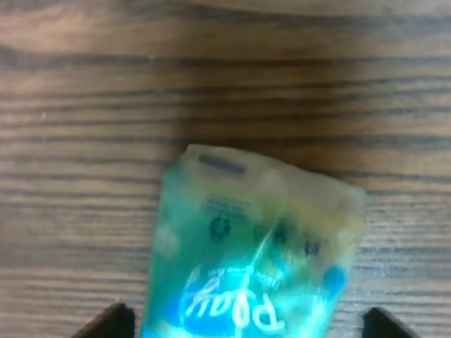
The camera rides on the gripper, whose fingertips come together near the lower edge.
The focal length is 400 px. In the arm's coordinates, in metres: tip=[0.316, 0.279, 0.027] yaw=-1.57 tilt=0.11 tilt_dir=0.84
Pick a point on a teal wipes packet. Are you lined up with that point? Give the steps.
Teal wipes packet: at (258, 236)
Spot straight below the gripper: (258, 326)
Offset right in the picture ≈ -0.001 m
Offset up in the picture ≈ 0.022 m
Picture right, in the arm's axes = (cos(yaw), sin(yaw)) = (cos(-1.57), sin(-1.57)) = (0.001, -1.000)
Picture up, in the arm's axes = (-sin(yaw), cos(yaw)) = (1.000, 0.001)
Move = offset right × picture right + offset up × picture up = -0.001 × (0.001, -1.000) + 0.022 × (1.000, 0.001) = (0.022, 0.001) m
Goal = tip + move = (0.316, 0.279) + (0.022, 0.001) = (0.338, 0.280) m
Distance to move = √(0.022² + 0.001²) = 0.022 m
Lined up (within 0.02 m)? 0.022 ≥ 0.02, so no
